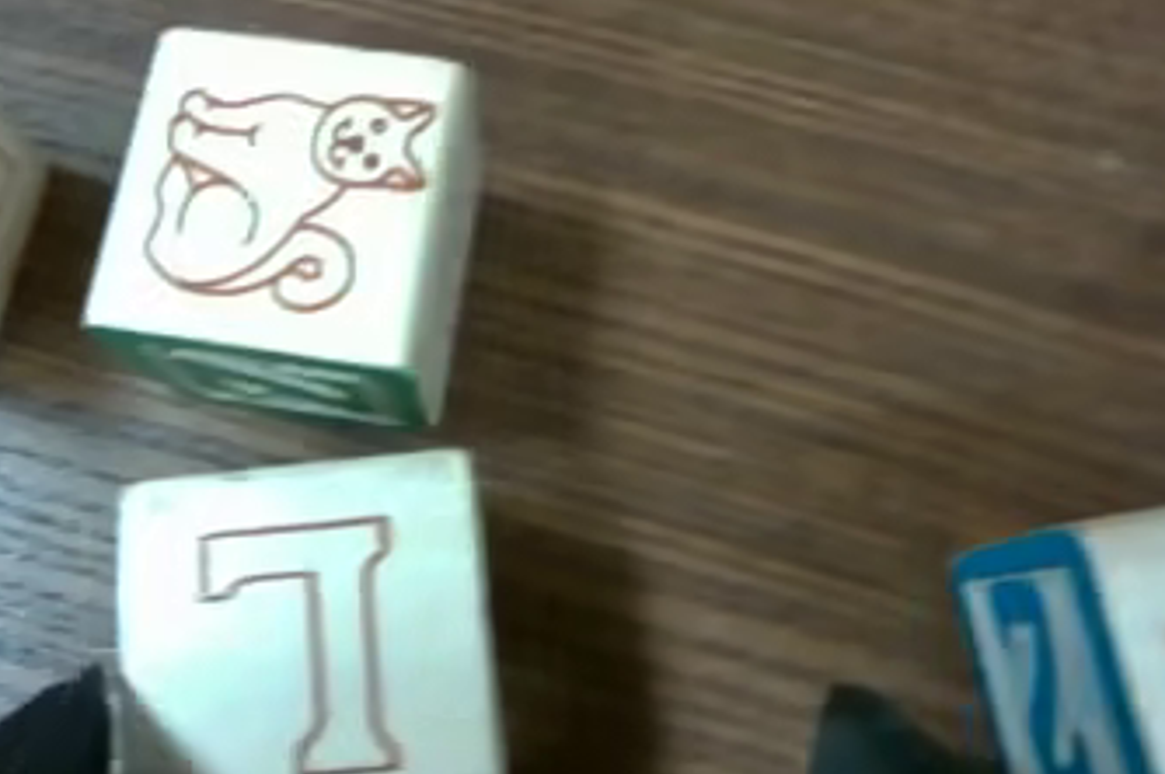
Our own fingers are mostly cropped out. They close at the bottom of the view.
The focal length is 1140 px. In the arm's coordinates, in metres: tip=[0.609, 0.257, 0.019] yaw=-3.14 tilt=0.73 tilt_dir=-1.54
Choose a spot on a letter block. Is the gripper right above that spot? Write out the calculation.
Letter block: pixel (312, 716)
Going straight down, the gripper lands at: (457, 739)
Offset right in the image ≈ -0.011 m
Offset up in the image ≈ 0.002 m
Image right, in the arm's axes = (cos(yaw), sin(yaw)) = (cos(-3.14), sin(-3.14)) = (-1.000, -0.002)
Image up, in the arm's axes = (-sin(yaw), cos(yaw)) = (0.002, -1.000)
Move = offset right · image right + offset up · image up = -0.011 · (-1.000, -0.002) + 0.002 · (0.002, -1.000) = (0.011, -0.002) m
Goal = tip + move = (0.609, 0.257) + (0.011, -0.002) = (0.620, 0.255) m
Distance to move = √(0.011² + (-0.002)²) = 0.011 m
Lined up (within 0.02 m)? 0.011 < 0.02, so yes
